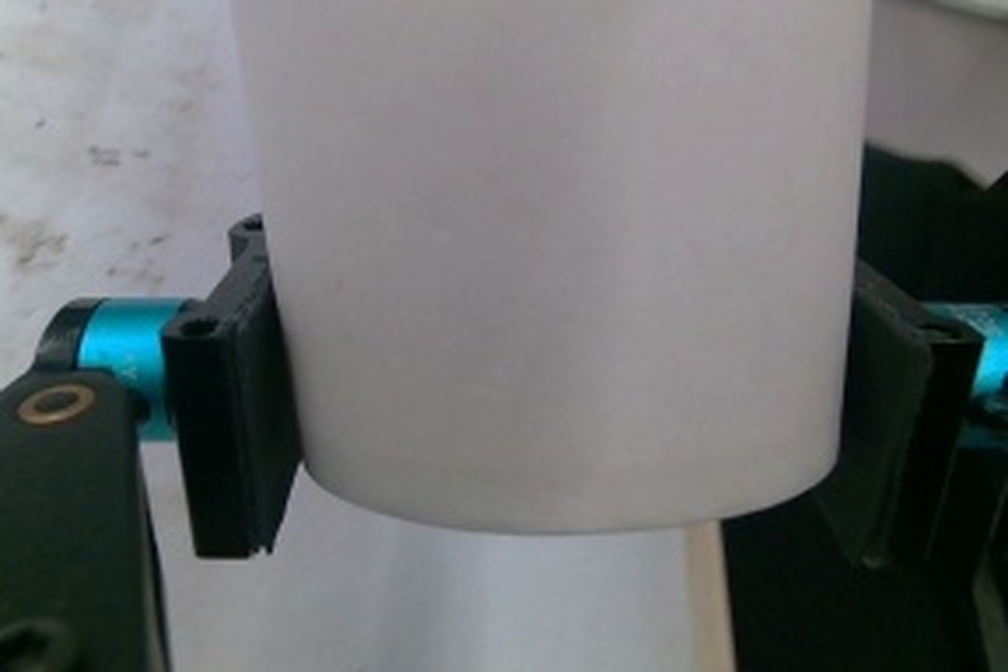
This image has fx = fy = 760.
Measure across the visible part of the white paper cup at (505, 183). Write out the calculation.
Physical size: about 6.0 cm
Edges: (260, 183), (859, 183)
Apparent size = 859 - 260 = 599 px
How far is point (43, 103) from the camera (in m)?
0.216
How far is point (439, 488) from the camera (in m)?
0.074
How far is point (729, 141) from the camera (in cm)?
6.7
